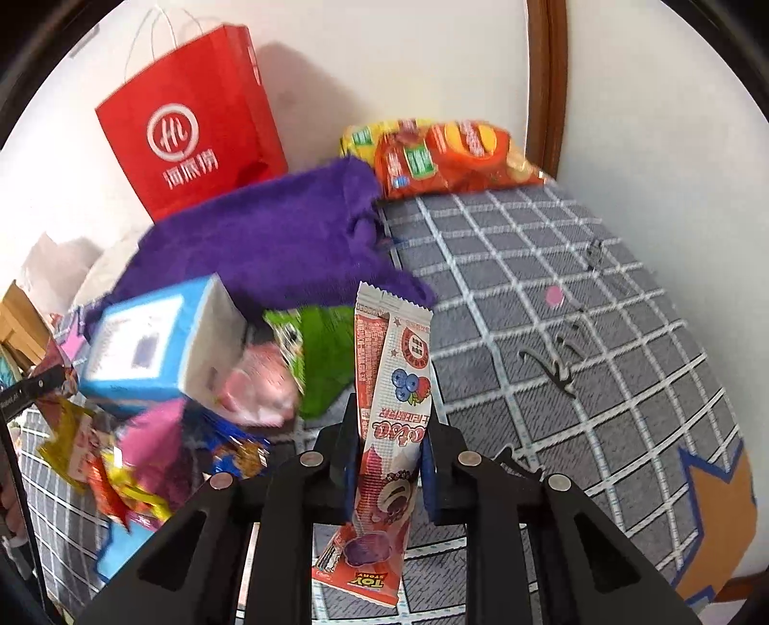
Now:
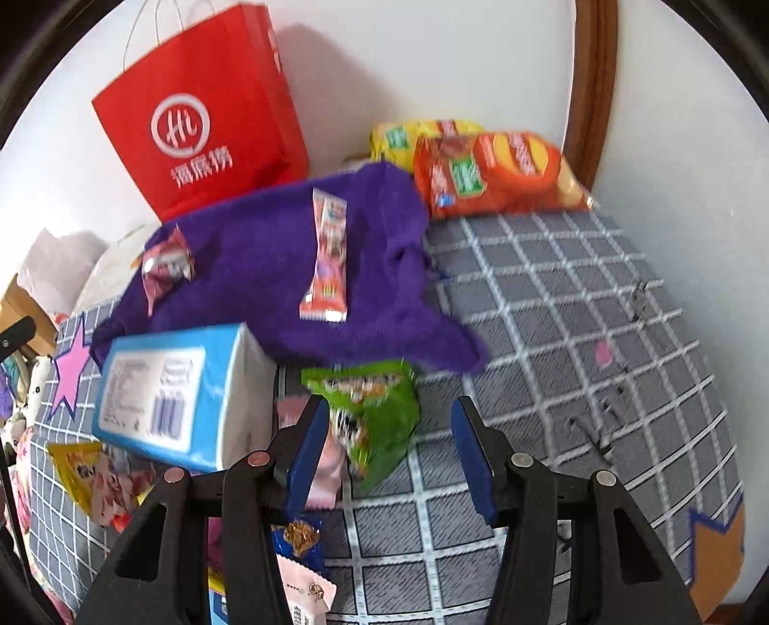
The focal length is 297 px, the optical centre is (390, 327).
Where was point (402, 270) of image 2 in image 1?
[356, 233]
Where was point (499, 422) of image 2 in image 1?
[446, 354]
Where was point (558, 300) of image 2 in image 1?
[506, 254]
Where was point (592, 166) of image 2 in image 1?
[554, 157]
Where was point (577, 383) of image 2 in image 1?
[527, 320]
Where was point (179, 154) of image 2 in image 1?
[171, 158]
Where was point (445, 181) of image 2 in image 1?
[400, 166]
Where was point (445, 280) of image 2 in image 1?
[398, 244]
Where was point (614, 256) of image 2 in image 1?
[567, 220]
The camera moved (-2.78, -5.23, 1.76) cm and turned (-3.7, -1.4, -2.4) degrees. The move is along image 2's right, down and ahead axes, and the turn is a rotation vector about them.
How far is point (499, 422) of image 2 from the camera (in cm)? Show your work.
Match in image 1: (446, 354)
Lens distortion: too large to triangulate
Estimated depth: about 16.9 cm
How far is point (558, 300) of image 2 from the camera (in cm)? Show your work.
Match in image 1: (506, 254)
Lens distortion: too large to triangulate
Estimated depth: about 21.5 cm
